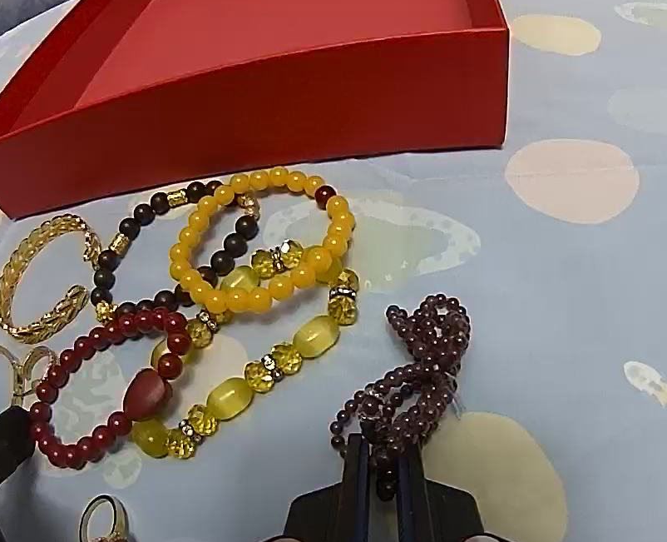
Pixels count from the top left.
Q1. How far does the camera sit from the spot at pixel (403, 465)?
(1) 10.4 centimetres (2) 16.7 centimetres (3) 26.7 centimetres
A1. 1

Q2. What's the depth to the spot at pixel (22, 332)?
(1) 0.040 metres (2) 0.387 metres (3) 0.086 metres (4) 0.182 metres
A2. 4

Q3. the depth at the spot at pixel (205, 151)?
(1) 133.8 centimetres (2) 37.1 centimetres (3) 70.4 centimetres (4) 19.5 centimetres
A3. 4

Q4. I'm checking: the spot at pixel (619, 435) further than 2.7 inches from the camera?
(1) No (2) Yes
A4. 2

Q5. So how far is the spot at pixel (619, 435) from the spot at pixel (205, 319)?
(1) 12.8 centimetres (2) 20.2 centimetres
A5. 1

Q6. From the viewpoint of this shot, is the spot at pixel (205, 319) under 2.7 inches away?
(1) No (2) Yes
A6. 1

